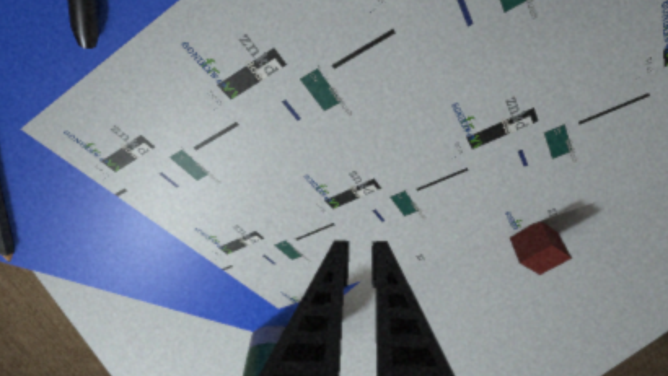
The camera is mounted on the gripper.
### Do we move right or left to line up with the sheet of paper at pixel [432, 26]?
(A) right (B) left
A

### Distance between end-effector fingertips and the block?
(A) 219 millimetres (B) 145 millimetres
B

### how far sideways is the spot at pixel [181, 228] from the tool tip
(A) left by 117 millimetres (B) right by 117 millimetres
A

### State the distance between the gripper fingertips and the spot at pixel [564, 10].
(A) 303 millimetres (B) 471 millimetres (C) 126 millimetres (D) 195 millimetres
C

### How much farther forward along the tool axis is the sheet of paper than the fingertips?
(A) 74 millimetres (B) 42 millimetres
A

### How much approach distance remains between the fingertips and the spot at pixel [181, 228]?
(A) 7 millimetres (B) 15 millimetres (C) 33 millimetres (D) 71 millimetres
D

